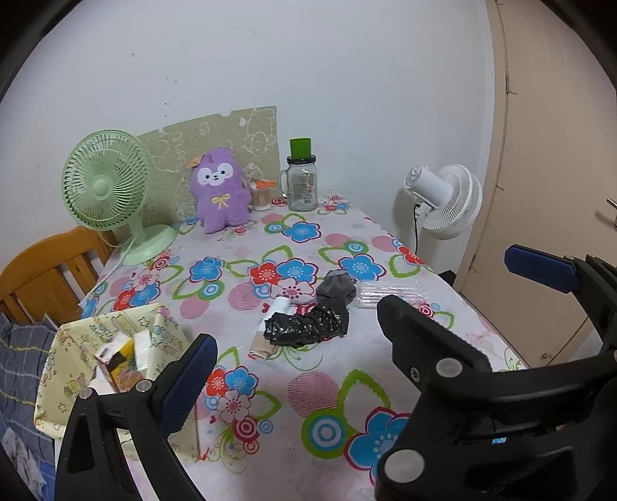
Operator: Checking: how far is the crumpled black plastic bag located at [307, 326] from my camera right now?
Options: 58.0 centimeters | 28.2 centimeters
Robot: 28.2 centimeters
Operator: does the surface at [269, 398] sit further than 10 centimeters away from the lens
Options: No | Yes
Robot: Yes
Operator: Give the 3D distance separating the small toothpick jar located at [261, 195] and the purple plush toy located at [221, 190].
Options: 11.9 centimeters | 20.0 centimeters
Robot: 11.9 centimeters
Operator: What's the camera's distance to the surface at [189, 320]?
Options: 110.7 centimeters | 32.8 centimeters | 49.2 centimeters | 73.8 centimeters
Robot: 32.8 centimeters
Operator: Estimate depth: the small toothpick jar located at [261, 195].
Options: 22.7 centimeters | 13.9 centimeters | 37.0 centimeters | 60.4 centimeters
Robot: 60.4 centimeters
